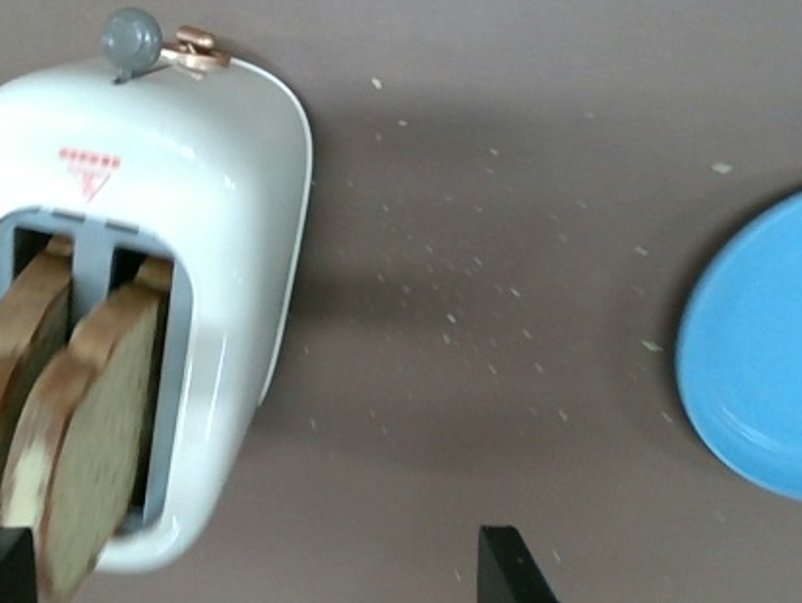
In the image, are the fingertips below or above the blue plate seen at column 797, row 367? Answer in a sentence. In the image, the fingertips are below the blue plate seen at column 797, row 367.
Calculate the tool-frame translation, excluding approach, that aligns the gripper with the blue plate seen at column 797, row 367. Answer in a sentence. Move the gripper 29.7cm right and 2.5cm down.
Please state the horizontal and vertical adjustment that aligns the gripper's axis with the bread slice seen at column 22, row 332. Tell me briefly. About 9.3cm left and 2.6cm up.
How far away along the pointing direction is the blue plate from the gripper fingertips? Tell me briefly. Estimated 27.0cm.
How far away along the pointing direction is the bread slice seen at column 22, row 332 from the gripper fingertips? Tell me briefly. Roughly 11.1cm ahead of the tips.
